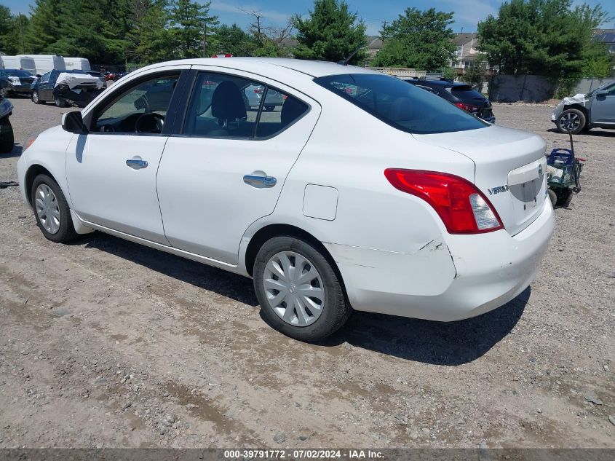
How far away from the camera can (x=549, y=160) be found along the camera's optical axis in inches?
275

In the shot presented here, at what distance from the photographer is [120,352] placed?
132 inches

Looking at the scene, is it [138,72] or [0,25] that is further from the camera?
[0,25]

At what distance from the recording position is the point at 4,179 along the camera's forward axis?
8266 millimetres

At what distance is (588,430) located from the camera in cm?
270

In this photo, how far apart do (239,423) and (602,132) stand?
17784 millimetres

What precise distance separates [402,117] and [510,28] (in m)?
42.3

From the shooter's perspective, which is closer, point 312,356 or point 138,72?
point 312,356

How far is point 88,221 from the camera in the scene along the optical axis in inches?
187

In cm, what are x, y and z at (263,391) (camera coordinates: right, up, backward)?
(-25, -91, -299)

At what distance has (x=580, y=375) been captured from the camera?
3.17 m

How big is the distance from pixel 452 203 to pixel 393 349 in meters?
1.19

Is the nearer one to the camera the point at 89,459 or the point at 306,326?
the point at 89,459

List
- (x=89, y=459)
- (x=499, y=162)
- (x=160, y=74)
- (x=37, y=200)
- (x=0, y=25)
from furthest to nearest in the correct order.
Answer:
(x=0, y=25), (x=37, y=200), (x=160, y=74), (x=499, y=162), (x=89, y=459)

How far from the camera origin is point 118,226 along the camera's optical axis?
4.38 metres

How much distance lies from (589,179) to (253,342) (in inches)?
300

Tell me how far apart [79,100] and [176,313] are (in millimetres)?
4157

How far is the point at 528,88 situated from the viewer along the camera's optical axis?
39594mm

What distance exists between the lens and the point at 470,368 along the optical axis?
3246 mm

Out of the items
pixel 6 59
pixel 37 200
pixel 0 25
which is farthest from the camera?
pixel 0 25

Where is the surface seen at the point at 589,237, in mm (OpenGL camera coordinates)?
(3124, -72, -5816)

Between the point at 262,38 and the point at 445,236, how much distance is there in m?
60.8

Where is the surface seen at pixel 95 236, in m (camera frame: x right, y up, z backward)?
(-2.24, -0.06, -5.56)
